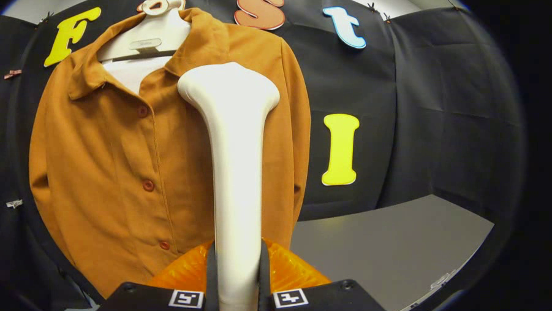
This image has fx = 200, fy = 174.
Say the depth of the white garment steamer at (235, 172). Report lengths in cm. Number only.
11.9
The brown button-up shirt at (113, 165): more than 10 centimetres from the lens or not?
yes
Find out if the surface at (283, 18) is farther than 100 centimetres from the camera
no
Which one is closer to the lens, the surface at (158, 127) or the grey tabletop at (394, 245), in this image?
surface at (158, 127)
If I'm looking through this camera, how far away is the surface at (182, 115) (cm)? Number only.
20.3
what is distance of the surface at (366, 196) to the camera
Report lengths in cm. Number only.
86.4
